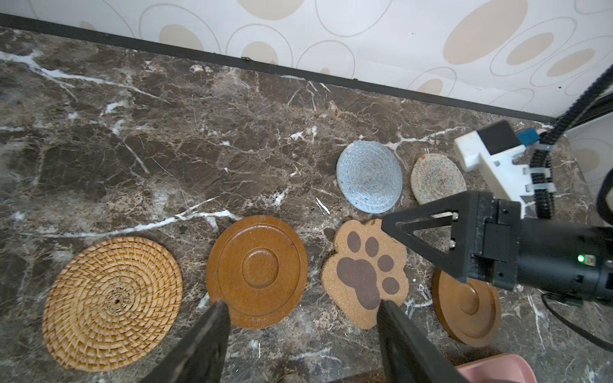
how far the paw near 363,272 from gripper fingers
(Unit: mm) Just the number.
196
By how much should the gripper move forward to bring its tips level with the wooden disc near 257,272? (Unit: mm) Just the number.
114
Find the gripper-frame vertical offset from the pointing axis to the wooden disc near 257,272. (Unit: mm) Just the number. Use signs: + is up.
-93
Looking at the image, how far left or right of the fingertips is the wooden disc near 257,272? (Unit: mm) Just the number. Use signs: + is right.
-49
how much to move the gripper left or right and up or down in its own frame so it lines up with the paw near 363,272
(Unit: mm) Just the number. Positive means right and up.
[77, -118]
